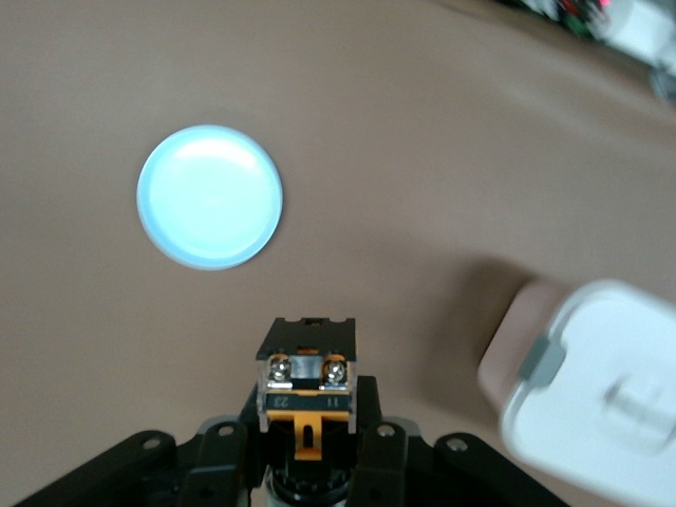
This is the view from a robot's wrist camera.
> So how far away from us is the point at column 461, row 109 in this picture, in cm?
The depth is 56.8cm.
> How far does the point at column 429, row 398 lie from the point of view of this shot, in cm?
It's roughly 63.9cm from the lens.
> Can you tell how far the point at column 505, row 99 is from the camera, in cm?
Roughly 57.1cm.
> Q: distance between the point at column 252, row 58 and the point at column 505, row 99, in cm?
About 35.0cm.
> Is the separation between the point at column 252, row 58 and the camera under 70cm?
yes
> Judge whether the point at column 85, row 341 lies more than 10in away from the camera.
yes
